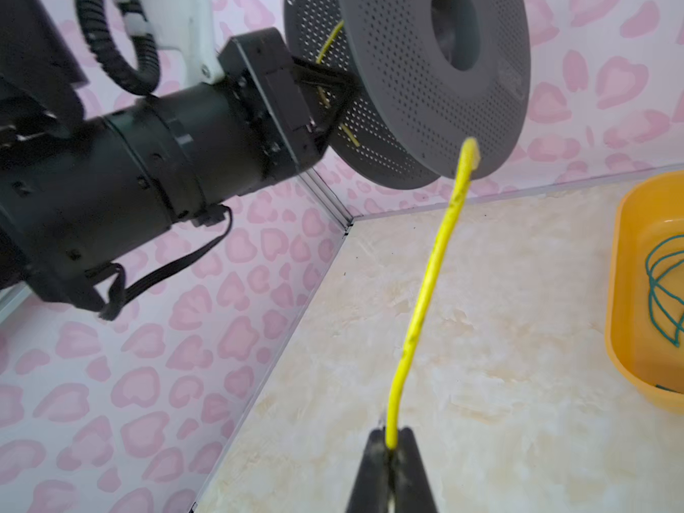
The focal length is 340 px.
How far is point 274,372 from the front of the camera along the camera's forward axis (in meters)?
0.709

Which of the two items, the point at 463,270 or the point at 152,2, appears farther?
the point at 463,270

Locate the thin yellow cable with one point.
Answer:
(431,273)

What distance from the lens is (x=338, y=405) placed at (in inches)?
21.64

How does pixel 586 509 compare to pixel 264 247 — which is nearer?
pixel 586 509

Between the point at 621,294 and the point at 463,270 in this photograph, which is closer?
the point at 621,294

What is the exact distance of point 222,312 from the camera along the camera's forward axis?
756 mm

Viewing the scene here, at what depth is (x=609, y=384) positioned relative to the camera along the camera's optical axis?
0.320 metres

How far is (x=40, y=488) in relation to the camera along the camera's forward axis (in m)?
0.584

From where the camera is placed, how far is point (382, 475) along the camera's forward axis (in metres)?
0.075

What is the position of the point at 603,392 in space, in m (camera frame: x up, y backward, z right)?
(-0.131, -0.319, 0.269)

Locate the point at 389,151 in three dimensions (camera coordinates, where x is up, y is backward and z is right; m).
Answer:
(0.076, -0.265, 0.038)

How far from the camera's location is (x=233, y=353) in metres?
0.766

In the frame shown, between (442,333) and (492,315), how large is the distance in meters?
0.079

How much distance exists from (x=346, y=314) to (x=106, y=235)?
21.03 inches

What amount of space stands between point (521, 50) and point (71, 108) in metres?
0.301

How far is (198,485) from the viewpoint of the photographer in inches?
28.25

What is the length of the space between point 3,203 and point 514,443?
16.78 inches
